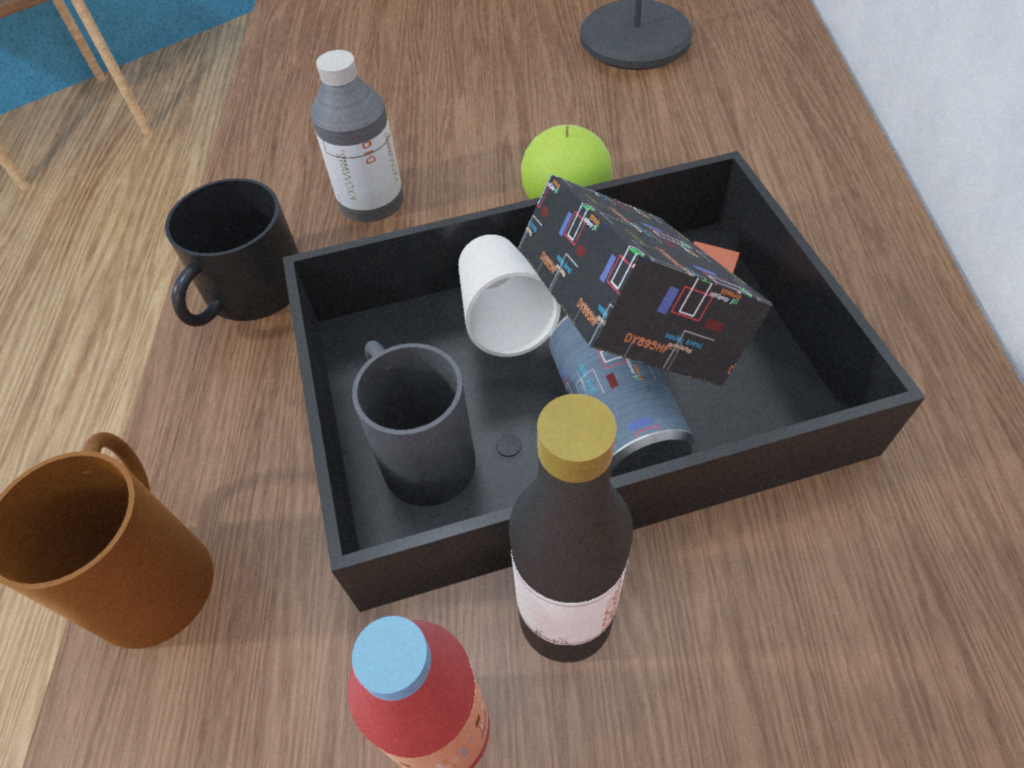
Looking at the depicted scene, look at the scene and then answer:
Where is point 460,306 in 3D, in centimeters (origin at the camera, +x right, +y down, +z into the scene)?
(-4.4, -6.6, 61.1)

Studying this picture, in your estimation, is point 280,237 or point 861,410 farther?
point 280,237

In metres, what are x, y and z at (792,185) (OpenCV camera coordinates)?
(0.266, -0.188, 0.684)

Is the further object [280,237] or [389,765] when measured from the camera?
[280,237]

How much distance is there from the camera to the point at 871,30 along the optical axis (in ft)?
2.446

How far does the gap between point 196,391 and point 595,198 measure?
34.7cm

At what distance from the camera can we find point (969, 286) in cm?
61.2

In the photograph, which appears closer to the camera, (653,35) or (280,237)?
(280,237)

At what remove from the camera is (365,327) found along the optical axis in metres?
0.602

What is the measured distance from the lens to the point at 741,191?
0.597 m

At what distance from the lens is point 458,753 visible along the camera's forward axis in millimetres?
359

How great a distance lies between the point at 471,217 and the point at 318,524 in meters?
0.260

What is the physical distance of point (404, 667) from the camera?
11.22 inches

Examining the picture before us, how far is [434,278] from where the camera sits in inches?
23.88

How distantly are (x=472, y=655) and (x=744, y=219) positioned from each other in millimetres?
408

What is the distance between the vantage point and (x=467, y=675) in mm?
328

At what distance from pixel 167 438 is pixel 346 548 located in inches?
8.23

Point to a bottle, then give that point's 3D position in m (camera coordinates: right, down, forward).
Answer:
[355, 141], at (-0.132, -0.204, 0.607)
